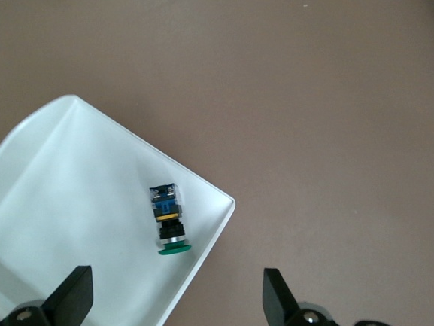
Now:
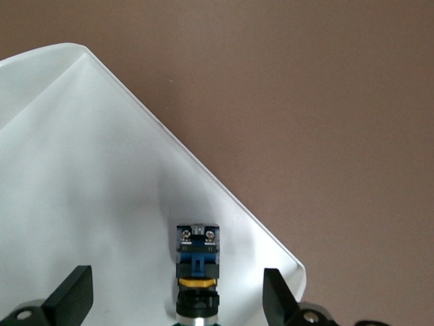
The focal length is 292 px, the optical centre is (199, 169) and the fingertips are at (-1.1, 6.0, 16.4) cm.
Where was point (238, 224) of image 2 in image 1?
[189, 182]
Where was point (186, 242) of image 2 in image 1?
[156, 196]
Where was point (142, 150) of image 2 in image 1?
[123, 152]
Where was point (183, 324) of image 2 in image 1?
[165, 243]
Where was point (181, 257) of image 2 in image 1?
[155, 205]
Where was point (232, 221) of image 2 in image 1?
[185, 181]
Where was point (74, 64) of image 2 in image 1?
[70, 109]
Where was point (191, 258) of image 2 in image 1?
[161, 204]
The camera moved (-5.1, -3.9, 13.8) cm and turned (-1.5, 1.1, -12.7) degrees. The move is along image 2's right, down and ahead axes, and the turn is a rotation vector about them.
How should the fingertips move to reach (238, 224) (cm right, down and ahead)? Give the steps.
Same point in image 1: (189, 182)
Lens distortion: small
Corrected for the turn = (189, 182) rotated by (1.5, -1.1, 12.7) degrees = (182, 171)
Parallax in x = 182 - 238 = -56 px
Pixels from centre = 182 - 199 = -17 px
Depth = (focal length · move right - pixels from centre · move ahead) / parallax = (292 · (-5.1) - (-17) · 13.8) / (-56) = (-1489.2 - (-234.6)) / (-56) = -1254.6 / (-56) = 22.4 cm
Right of the camera = (x - centre x) · depth / focal length = (238 - 199) · 22.4 / 292 = 3.0 cm
Down from the camera = (y - centre y) · depth / focal length = (224 - 169) · 22.4 / 292 = 4.2 cm
Offset = (right, down, depth) - fingertips = (3.0, 4.2, 22.4) - (-1.1, 6.0, 16.4) = (4.1, -1.8, 6.0) cm
Would the fingertips close on that exact spot? no
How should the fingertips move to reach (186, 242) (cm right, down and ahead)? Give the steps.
Same point in image 1: (156, 196)
Lens distortion: small
Corrected for the turn = (156, 196) rotated by (1.5, -1.1, 12.7) degrees = (146, 178)
Parallax in y = 178 - 242 = -64 px
Pixels from centre = 178 - 169 = 9 px
Depth = (focal length · move down - pixels from centre · move ahead) / parallax = (292 · (-3.9) - 9 · 13.8) / (-64) = (-1138.8 - 124.2) / (-64) = -1263 / (-64) = 19.7 cm
Right of the camera = (x - centre x) · depth / focal length = (186 - 199) · 19.7 / 292 = -0.9 cm
Down from the camera = (y - centre y) · depth / focal length = (242 - 169) · 19.7 / 292 = 4.9 cm
Offset = (right, down, depth) - fingertips = (-0.9, 4.9, 19.7) - (-1.1, 6.0, 16.4) = (0.2, -1.1, 3.3) cm
Would the fingertips close on that exact spot? no
